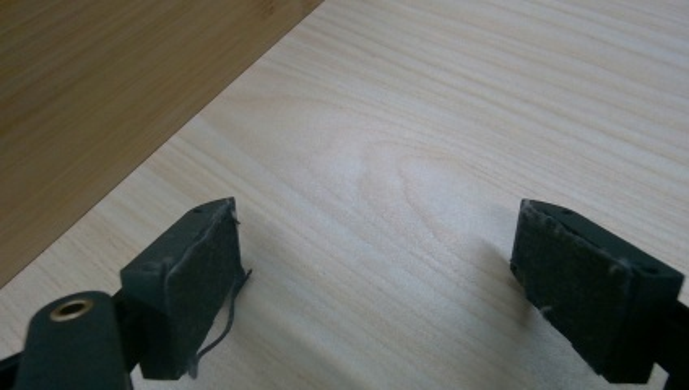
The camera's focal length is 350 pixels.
- Length of the straight line joining the point at (608, 301) and the box near (104, 98), in meters?
- 0.129 metres or so.
- For my depth test, please say which of the point at (176, 41) and the point at (436, 95) is the farther object.
- My answer is the point at (436, 95).
- Based on this photo, what's the distance between the point at (436, 95) and the point at (176, 41), in meters?
- Roughly 0.093 metres in a straight line.
